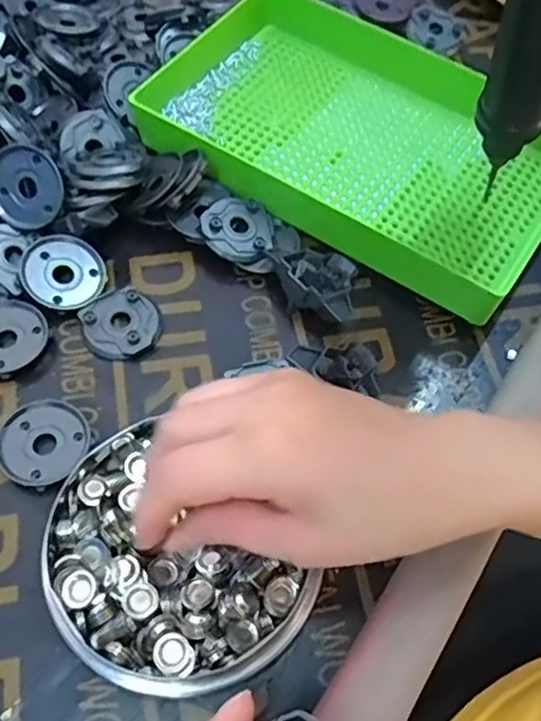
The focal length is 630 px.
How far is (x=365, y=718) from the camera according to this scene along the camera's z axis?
24.1cm

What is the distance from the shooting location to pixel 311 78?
0.43 metres

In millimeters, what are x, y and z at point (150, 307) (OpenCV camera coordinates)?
(-65, -29, 347)

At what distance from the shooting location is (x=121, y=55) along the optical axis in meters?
0.46

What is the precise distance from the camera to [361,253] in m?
0.35

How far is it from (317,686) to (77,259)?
249 mm

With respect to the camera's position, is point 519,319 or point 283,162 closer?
point 519,319

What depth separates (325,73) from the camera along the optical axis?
0.44 m

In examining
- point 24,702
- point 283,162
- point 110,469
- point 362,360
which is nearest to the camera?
point 24,702

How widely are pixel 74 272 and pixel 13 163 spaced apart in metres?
0.07

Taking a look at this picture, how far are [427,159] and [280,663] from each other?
0.995 feet

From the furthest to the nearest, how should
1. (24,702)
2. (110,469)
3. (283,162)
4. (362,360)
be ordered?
(283,162) → (362,360) → (110,469) → (24,702)

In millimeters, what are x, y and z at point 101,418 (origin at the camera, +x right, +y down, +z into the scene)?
(-84, 29, 315)

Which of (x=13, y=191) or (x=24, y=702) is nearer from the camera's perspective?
(x=24, y=702)

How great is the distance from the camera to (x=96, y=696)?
0.25 m

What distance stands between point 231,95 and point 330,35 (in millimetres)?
83

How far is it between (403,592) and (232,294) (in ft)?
0.60

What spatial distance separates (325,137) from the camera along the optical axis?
1.328ft

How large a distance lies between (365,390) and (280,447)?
129mm

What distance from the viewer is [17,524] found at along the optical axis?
288mm

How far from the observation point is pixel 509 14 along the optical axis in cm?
26.9

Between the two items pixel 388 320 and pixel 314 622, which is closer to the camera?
pixel 314 622

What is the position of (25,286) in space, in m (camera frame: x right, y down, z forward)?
(-0.129, -0.038, 0.340)
